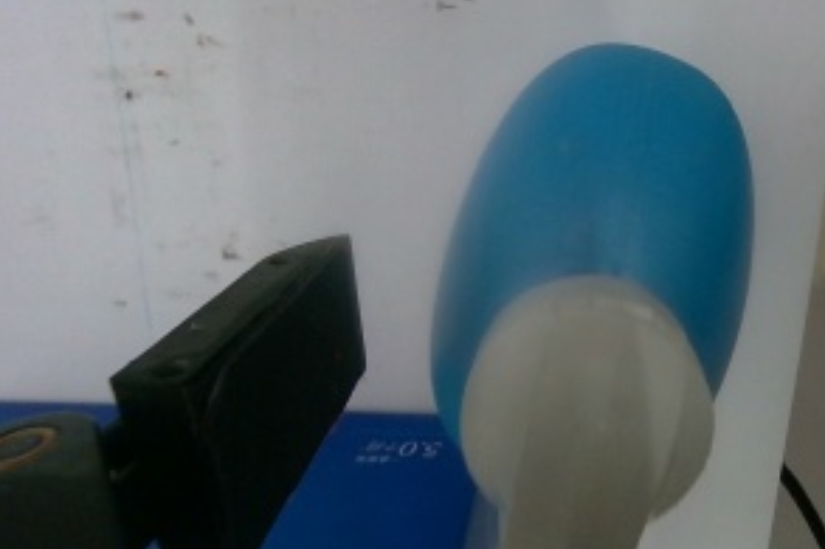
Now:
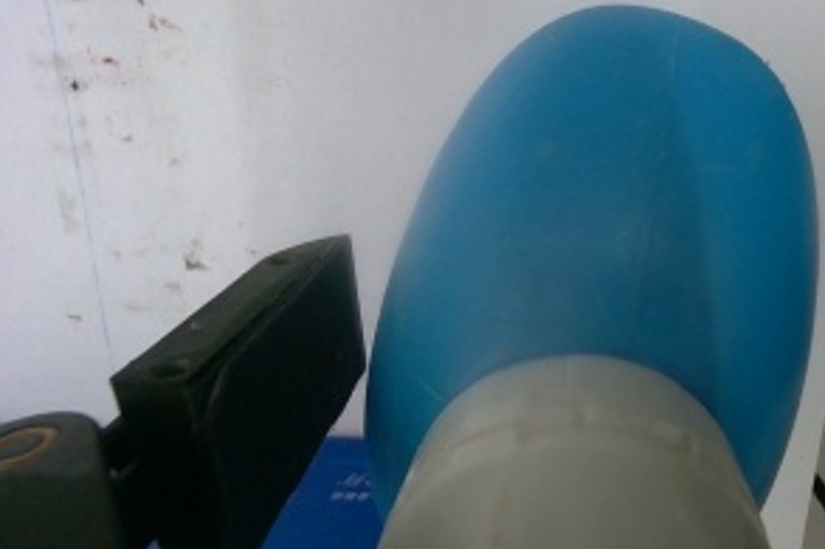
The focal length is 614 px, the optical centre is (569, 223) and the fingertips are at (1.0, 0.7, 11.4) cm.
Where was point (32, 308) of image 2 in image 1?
[82, 295]
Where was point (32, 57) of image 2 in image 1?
[92, 70]
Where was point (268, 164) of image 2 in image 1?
[299, 166]
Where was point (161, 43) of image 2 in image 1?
[207, 59]
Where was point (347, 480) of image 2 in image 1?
[369, 446]
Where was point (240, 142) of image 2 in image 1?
[275, 146]
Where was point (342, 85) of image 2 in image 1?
[365, 97]
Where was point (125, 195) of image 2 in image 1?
[170, 193]
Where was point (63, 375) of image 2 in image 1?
[107, 357]
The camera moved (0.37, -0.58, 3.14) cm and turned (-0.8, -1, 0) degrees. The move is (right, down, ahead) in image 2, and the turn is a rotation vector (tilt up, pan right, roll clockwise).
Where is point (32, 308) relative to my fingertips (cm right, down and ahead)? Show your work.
Same point in image 1: (82, 295)
Lens distortion: small
Without the rotation = (82, 295) rotated by (0.8, 1, 0) degrees = (100, 285)
Disparity in x = 100 - 32 = 68 px
Pixels from centre = 100 - 569 = -469 px
Depth = (focal length · move right - pixels from centre · move ahead) / disparity = (614 · 0.37 - (-469) · 3.14) / 68 = (227.18 - (-1472.66)) / 68 = 1699.84 / 68 = 25.0 cm
Right of the camera ≈ -22.1 cm
Down from the camera ≈ 3.5 cm
From the fingertips = (right, down, depth) - fingertips = (-22.1, 3.5, 25.0) - (1.0, 0.7, 11.4) = (-23.1, 2.8, 13.6) cm
Would the fingertips close on that exact spot? no
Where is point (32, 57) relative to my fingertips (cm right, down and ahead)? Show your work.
Same point in image 1: (92, 70)
Lens distortion: small
Without the rotation = (92, 70) rotated by (0.8, 1, 0) degrees = (107, 63)
Disparity in x = 107 - 32 = 75 px
Pixels from centre = 107 - 569 = -462 px
Depth = (focal length · move right - pixels from centre · move ahead) / disparity = (614 · 0.37 - (-462) · 3.14) / 75 = (227.18 - (-1450.68)) / 75 = 1677.86 / 75 = 22.4 cm
Right of the camera ≈ -19.8 cm
Down from the camera ≈ -6.1 cm
From the fingertips = (right, down, depth) - fingertips = (-19.8, -6.1, 22.4) - (1.0, 0.7, 11.4) = (-20.8, -6.8, 11.0) cm
Would the fingertips close on that exact spot? no
